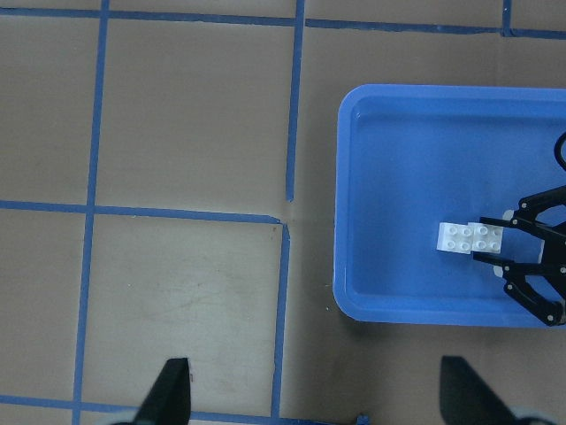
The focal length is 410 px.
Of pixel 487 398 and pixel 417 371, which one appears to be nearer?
pixel 487 398

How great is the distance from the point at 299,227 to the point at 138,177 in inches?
8.11

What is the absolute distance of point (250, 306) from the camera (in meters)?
0.49

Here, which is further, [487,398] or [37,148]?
[37,148]

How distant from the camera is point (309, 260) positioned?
0.49 meters

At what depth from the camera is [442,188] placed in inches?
19.15

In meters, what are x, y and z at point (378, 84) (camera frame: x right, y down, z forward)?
(0.105, -0.145, 0.460)

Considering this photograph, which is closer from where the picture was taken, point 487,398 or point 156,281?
point 487,398

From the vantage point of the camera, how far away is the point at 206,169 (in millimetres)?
499

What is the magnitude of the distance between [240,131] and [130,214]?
16.8cm

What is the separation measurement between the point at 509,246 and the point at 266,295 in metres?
0.29

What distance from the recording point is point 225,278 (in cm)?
49.6

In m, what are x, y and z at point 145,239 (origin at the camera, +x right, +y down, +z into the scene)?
(-0.170, 0.031, 0.500)

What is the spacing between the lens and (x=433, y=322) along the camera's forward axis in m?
0.46

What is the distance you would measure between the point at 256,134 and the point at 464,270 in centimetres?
29.6

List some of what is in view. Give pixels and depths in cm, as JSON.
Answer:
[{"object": "blocks", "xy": [470, 237], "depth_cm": 46.5}]

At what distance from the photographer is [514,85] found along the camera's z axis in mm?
486

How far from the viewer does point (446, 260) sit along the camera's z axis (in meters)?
0.49
